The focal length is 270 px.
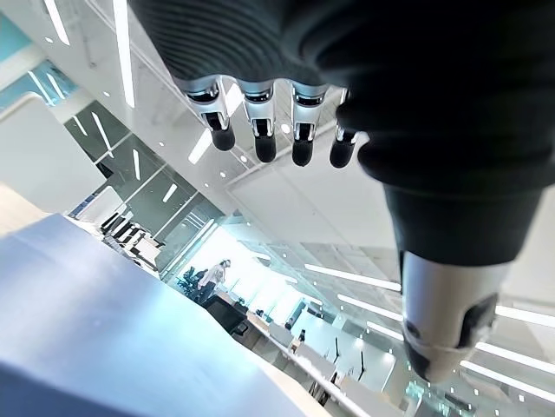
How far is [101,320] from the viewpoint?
7.28 inches

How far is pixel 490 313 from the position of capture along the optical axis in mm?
81

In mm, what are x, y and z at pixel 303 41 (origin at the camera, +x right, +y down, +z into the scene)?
(4, -42, 62)

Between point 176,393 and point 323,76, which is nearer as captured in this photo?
point 323,76

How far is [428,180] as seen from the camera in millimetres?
64

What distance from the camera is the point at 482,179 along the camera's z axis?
0.210 ft

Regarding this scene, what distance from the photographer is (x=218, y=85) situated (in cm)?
11.8

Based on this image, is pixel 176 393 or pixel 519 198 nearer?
pixel 519 198

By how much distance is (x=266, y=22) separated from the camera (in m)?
0.064

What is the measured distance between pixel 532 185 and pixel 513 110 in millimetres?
19

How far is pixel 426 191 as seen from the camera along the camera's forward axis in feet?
0.217

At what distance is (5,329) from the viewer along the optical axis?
0.414ft

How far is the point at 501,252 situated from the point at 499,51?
4.8 cm

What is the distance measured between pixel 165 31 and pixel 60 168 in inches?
41.98

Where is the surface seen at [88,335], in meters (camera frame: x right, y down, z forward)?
(-0.117, 0.067, 0.163)

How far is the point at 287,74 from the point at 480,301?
8.8 cm

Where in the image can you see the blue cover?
(104, 321)

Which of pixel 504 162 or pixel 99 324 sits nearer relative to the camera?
pixel 504 162
